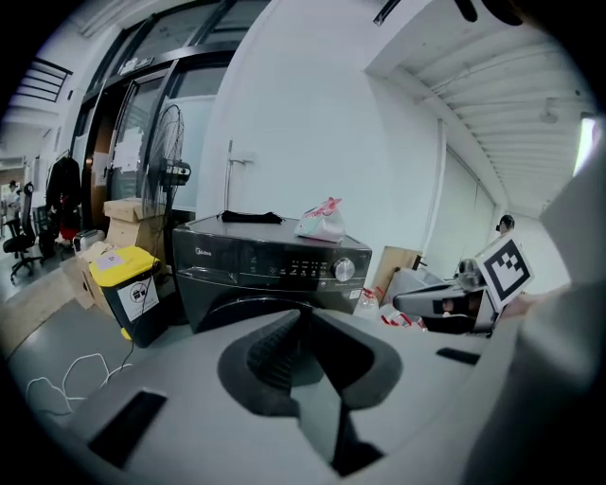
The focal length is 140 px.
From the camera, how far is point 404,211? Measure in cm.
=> 125.7 cm.
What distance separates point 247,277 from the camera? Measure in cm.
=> 36.0 cm.
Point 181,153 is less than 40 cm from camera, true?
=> Nope.
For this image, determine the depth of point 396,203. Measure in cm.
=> 120.8 cm.
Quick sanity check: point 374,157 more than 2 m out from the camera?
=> Nope.
